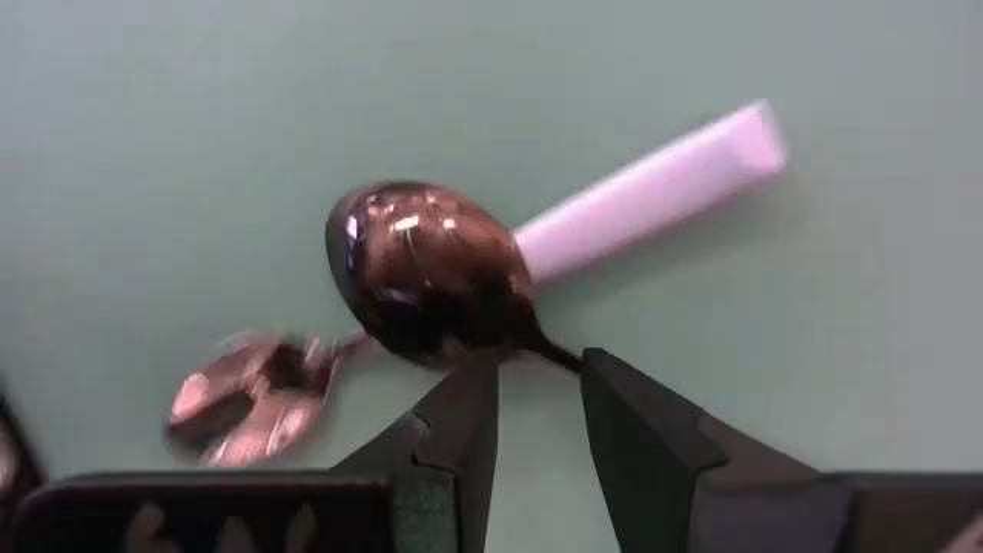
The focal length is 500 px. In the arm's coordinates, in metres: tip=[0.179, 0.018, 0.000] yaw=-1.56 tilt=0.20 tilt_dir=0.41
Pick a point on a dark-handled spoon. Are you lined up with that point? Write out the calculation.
Dark-handled spoon: pixel (430, 292)
Going straight down, the gripper lands at: (541, 356)
Error right in the picture: about -0.024 m
Error up in the picture: about 0.017 m
Picture right, in the arm's axes = (cos(yaw), sin(yaw)) = (cos(-1.56), sin(-1.56)) = (0.011, -1.000)
Picture up, in the arm's axes = (-sin(yaw), cos(yaw)) = (1.000, 0.011)
Move = error right * picture right + error up * picture up = -0.024 * (0.011, -1.000) + 0.017 * (1.000, 0.011) = (0.017, 0.024) m
Target = tip + move = (0.179, 0.018) + (0.017, 0.024) = (0.196, 0.042) m
Distance to move = sqrt(0.017^2 + 0.024^2) = 0.029 m
Lined up (within 0.02 m)? 0.029 >= 0.02, so no
